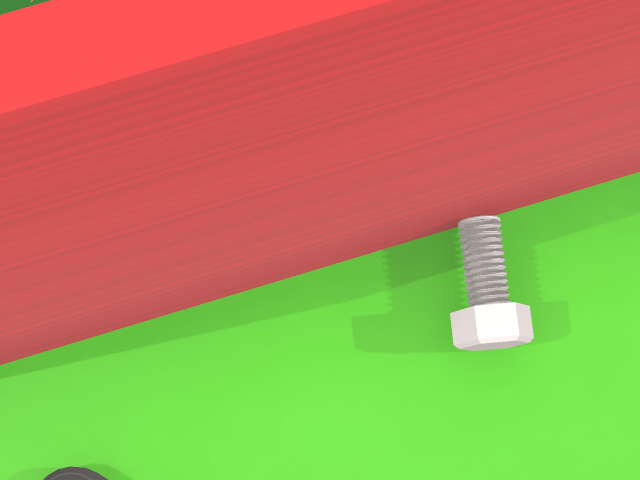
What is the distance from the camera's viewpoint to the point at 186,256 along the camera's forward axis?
256 millimetres

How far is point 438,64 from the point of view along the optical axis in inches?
7.16

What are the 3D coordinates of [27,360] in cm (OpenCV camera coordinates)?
(-8.1, 3.3, 31.2)

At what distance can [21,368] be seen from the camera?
1.022 feet

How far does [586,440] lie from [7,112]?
8.11 inches

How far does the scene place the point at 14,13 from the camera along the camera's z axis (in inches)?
5.97

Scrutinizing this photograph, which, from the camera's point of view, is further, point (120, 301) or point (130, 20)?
point (120, 301)

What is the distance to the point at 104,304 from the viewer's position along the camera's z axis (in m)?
0.278

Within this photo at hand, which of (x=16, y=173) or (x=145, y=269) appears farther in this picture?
(x=145, y=269)

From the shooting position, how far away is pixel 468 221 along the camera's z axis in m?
0.305

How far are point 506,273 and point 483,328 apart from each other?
19mm

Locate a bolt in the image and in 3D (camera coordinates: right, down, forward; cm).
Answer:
(487, 292), at (4.5, 1.4, 30.0)

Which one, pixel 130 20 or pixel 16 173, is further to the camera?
pixel 16 173

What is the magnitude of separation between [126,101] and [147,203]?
5.1 centimetres

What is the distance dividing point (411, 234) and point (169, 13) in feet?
0.547

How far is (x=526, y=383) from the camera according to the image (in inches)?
12.17

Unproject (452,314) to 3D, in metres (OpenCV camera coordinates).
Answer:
(0.036, 0.020, 0.303)

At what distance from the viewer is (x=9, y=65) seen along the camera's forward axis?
0.150 m
